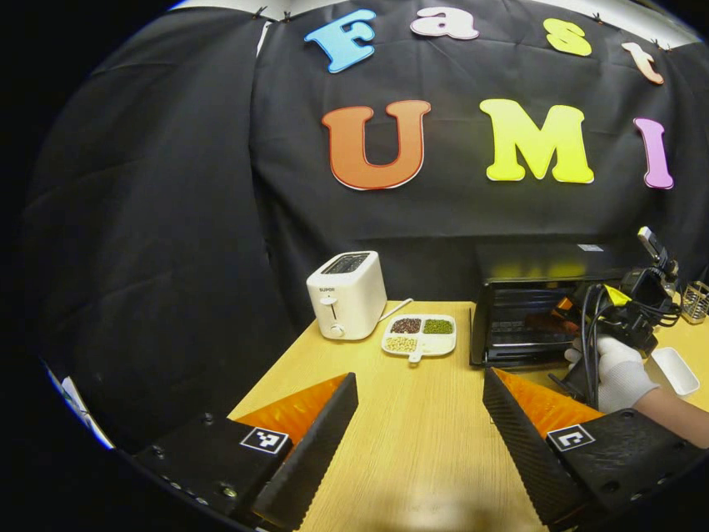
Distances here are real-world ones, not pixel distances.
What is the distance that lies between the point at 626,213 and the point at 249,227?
110.3cm

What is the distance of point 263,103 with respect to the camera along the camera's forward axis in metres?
0.627

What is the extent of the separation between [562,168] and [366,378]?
0.749m

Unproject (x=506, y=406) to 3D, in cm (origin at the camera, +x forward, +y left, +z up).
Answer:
(9.0, -6.4, -7.4)

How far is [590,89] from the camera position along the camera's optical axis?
378 mm

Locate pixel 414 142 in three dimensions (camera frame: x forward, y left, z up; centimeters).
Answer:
(62.1, -14.1, 37.2)

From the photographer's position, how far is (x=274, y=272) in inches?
32.14

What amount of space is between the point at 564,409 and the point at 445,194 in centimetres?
64.9

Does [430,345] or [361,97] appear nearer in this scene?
[430,345]

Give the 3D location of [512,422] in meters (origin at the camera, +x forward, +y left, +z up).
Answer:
(0.080, -0.062, -0.078)

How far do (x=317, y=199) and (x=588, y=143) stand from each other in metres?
0.811

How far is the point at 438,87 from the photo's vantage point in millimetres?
555

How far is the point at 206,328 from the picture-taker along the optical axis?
24.36 inches

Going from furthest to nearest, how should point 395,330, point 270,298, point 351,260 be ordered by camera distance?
point 270,298
point 351,260
point 395,330

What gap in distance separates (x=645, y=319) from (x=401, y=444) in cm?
34.5

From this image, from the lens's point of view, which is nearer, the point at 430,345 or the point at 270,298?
the point at 430,345

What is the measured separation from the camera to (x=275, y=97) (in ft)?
2.049

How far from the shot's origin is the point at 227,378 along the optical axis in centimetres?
66.1

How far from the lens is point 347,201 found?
714 mm

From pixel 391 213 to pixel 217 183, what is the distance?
1.586 feet

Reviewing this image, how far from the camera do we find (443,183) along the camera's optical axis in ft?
2.064

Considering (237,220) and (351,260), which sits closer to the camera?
(351,260)

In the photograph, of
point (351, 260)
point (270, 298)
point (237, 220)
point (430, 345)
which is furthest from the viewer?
point (270, 298)
